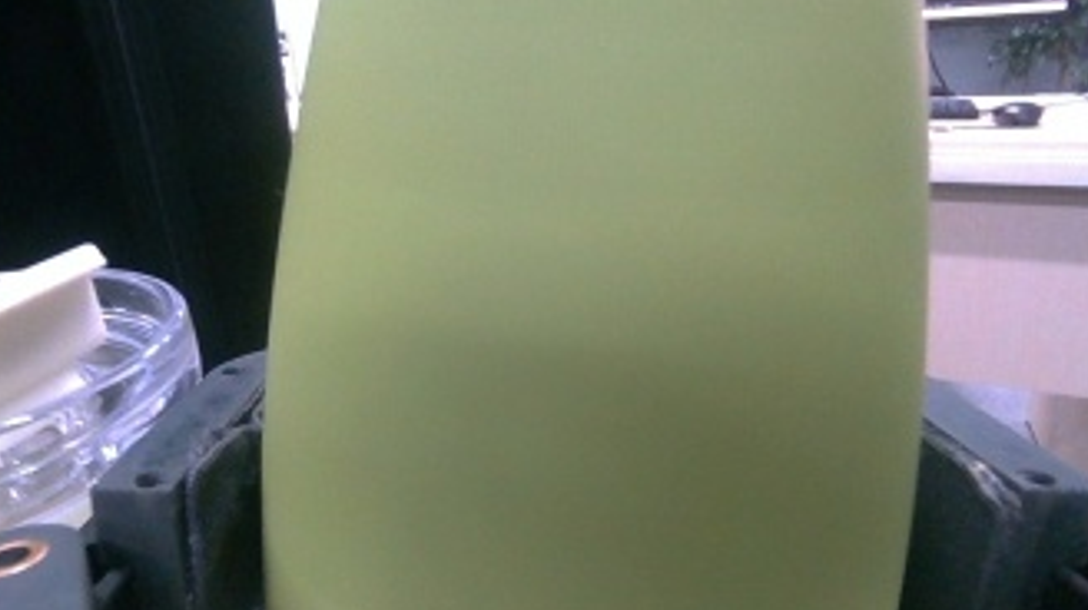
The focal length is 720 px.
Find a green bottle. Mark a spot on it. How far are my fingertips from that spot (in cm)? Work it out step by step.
Where the fingertips would meet: at (546, 380), depth ≈ 11.2 cm
Green bottle: at (602, 319), depth ≈ 5.4 cm
Ahead = object depth − fingertip depth = 5.4 − 11.2 = -5.8 cm
Right of the fingertips ≈ 0.0 cm
Down from the fingertips ≈ -0.8 cm
Distance = √(ahead² + right² + down²) = √((-5.8)² + 0.0² + (-0.8)²) = 5.9 cm
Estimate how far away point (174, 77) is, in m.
1.155
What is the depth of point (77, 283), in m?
0.120
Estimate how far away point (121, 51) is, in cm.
107.2
